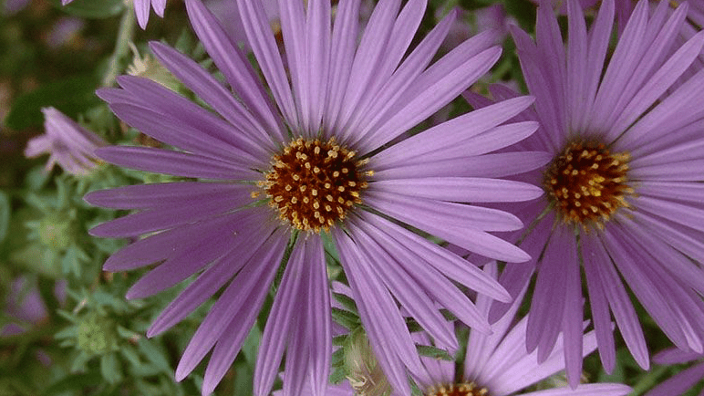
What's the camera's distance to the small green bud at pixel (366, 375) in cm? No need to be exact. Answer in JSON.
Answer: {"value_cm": 10}
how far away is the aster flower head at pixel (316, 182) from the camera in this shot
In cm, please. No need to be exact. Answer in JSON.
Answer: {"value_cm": 11}
